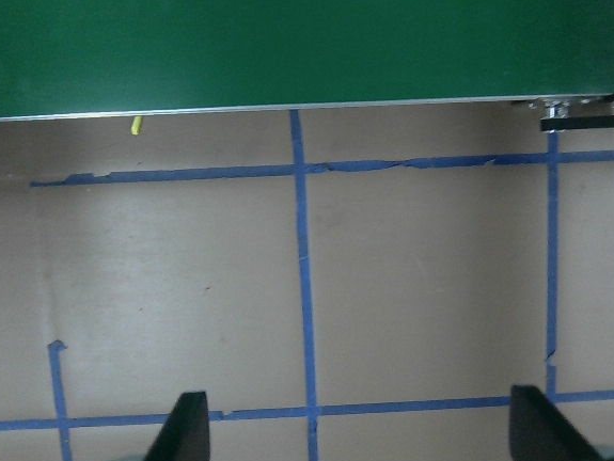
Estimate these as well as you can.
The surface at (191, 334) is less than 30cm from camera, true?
no
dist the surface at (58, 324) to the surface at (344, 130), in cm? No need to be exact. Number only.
33
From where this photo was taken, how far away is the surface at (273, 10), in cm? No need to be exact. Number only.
38
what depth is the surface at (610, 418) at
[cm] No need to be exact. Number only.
50
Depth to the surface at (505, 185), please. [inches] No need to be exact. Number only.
18
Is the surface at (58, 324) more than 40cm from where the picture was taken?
yes
